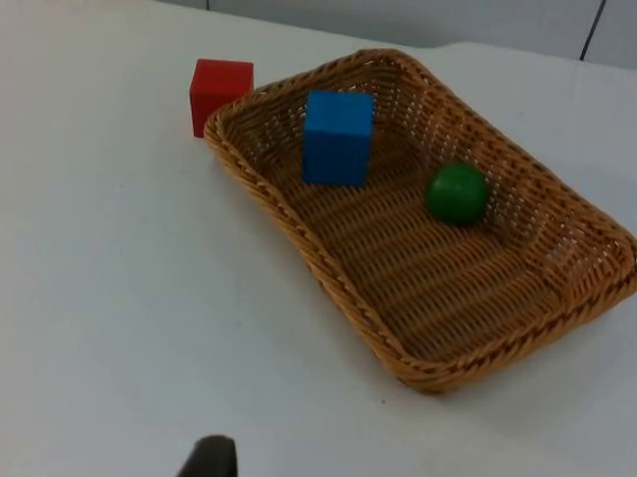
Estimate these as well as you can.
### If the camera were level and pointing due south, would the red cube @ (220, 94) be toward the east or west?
East.

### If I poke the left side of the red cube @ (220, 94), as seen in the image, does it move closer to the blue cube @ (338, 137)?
Yes.

